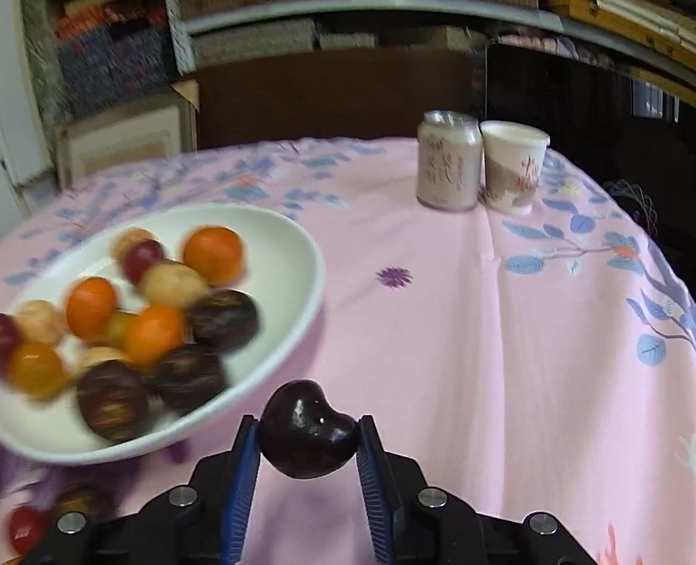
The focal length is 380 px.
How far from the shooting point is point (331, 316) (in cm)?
24.4

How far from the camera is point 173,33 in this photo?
93.2 centimetres

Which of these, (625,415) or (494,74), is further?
(494,74)

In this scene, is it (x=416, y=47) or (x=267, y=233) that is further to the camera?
(x=416, y=47)

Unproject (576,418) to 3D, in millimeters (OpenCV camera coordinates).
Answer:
(121, 65, 160)

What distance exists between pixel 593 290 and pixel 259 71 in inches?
42.16

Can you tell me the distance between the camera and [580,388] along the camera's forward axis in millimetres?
176

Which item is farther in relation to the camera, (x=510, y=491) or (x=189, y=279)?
(x=189, y=279)

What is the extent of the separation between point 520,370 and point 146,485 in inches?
8.30

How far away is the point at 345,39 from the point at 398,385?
3.628 feet

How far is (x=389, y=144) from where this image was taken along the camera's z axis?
0.526m

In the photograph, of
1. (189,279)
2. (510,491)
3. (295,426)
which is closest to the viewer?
(295,426)

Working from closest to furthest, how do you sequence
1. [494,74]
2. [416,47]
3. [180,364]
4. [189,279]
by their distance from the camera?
[180,364] < [189,279] < [494,74] < [416,47]

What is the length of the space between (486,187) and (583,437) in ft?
0.927

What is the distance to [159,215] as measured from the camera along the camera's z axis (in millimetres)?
315

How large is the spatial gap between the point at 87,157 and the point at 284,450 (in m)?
1.464

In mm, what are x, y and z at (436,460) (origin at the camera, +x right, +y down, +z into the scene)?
(43, 81, 157)

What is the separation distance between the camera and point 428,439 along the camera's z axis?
0.552 feet

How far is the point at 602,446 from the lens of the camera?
0.468ft

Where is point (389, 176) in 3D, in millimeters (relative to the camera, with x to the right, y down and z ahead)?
(50, -127, 436)

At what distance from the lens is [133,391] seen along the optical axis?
0.147 metres

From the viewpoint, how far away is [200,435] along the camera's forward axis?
0.560ft

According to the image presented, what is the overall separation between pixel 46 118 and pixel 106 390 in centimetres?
158.1
